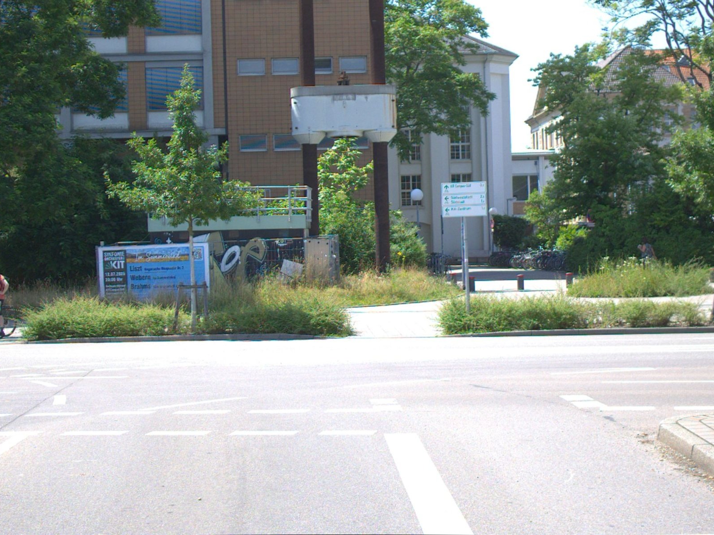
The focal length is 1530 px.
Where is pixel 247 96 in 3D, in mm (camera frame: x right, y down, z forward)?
(-5222, -8123, 73015)

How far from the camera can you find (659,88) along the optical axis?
2611 inches

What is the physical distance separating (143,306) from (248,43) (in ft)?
126

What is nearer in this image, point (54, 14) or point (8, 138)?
point (8, 138)

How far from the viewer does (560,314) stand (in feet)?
109

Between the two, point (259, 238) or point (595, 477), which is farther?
point (259, 238)

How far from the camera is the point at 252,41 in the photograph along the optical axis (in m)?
73.0

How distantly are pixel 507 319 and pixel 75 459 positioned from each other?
77.4 feet

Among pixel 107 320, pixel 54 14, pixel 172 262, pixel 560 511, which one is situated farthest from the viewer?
pixel 54 14

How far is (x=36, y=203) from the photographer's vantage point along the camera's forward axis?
46.9m

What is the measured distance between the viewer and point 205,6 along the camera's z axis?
240 ft

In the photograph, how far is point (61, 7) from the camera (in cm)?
4893

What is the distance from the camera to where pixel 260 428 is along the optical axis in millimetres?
12496

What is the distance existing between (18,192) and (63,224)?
731 cm

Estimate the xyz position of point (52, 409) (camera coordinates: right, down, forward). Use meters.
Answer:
(-2.99, 1.39, 14.99)

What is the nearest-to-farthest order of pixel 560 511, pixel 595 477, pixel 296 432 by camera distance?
pixel 560 511, pixel 595 477, pixel 296 432

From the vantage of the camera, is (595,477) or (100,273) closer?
(595,477)

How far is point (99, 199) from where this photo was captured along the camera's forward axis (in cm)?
4823

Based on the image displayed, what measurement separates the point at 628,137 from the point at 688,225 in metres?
6.54

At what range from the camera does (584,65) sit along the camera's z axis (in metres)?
72.5

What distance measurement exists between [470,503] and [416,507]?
33 centimetres

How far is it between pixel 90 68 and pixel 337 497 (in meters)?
45.2

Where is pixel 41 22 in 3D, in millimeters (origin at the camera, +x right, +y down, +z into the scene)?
(-9988, -7712, 48179)
